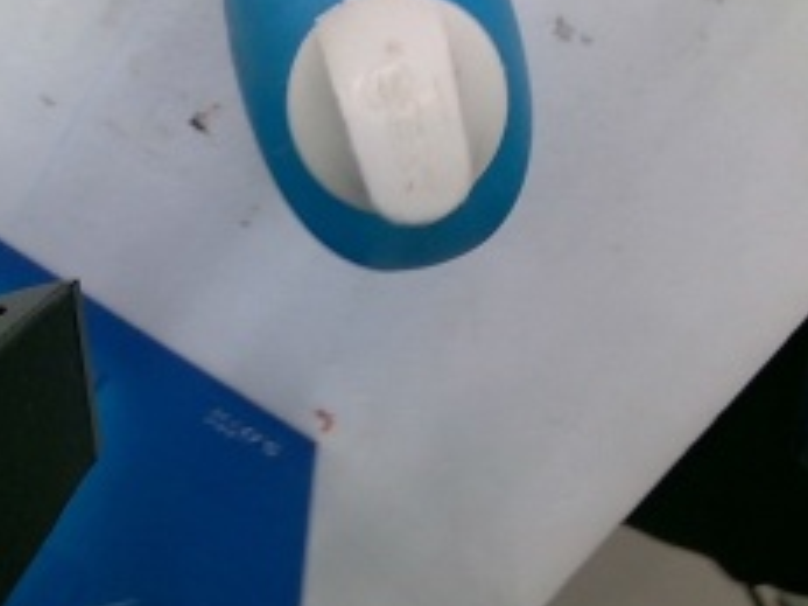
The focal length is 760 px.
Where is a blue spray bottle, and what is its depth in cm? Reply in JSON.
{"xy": [376, 40], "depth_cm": 10.7}
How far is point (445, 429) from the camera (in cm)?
33.8
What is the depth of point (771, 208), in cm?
31.6
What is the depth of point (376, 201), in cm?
10.9
